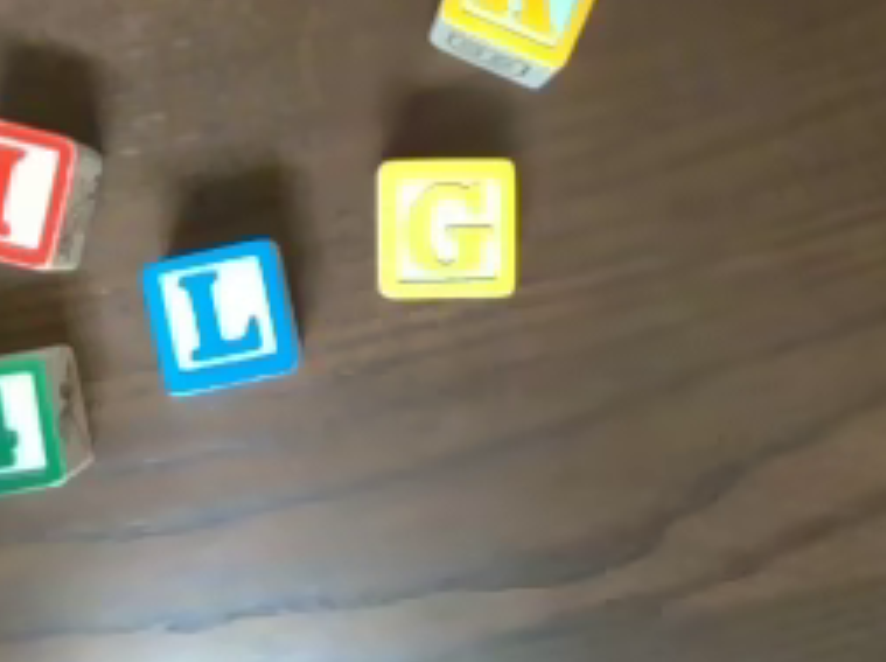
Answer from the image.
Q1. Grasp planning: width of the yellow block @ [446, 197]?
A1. 0.03 m wide.

